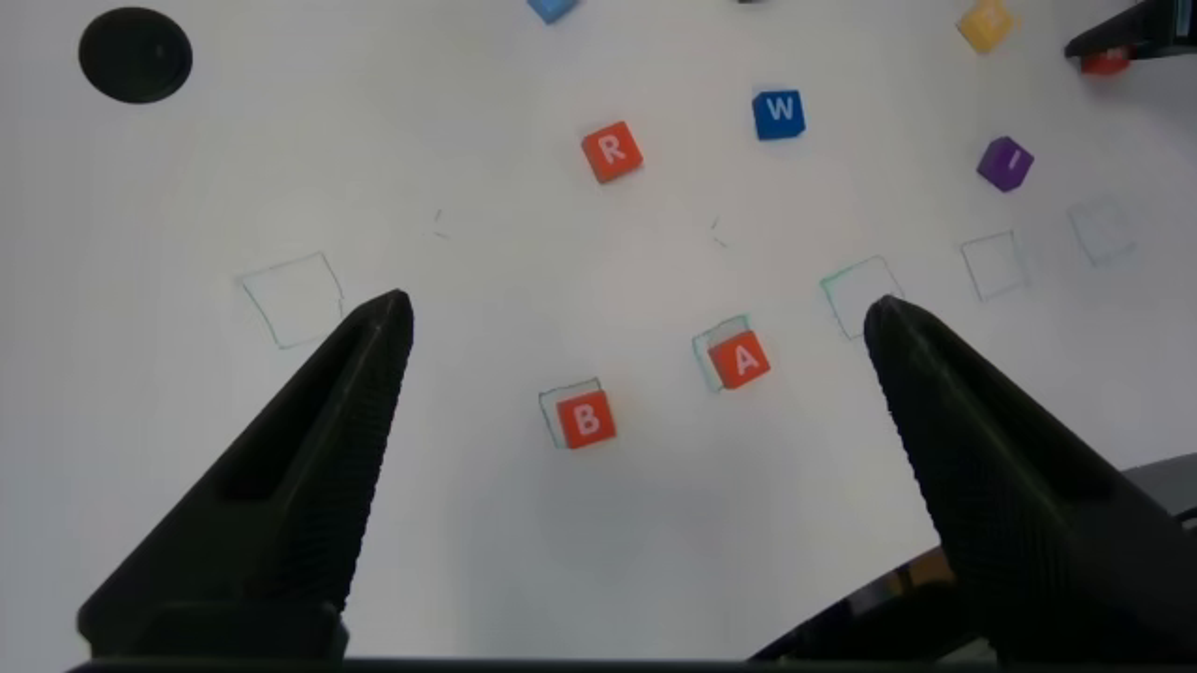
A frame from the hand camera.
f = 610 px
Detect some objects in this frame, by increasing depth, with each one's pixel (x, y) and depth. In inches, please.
1. blue letter block: [777, 114]; 16.4 in
2. purple letter block: [1005, 163]; 17.9 in

